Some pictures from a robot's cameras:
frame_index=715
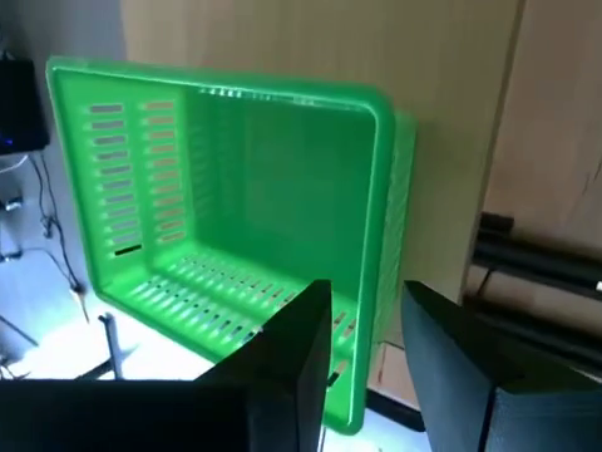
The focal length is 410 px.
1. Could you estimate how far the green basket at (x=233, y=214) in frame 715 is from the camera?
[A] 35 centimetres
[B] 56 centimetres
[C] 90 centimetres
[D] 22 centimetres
D
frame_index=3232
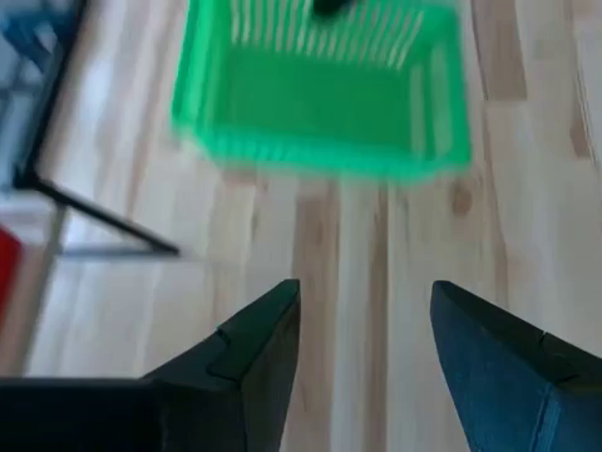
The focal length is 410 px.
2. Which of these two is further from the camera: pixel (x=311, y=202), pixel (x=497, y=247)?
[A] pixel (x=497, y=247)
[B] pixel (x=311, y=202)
B
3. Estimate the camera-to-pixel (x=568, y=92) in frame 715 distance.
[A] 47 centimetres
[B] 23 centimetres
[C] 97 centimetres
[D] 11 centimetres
B
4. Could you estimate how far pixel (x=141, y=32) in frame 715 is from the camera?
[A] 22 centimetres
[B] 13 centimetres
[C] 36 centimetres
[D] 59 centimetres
A
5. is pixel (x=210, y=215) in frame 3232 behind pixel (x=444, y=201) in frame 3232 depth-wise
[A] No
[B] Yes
B
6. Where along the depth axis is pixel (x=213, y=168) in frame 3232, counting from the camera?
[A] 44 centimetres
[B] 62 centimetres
A
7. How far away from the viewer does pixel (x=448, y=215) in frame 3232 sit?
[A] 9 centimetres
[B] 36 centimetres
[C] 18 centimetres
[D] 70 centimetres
B
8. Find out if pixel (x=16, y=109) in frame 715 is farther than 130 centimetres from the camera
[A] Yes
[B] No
A
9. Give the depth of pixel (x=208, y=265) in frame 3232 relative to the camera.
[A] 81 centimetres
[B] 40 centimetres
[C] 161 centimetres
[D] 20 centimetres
B
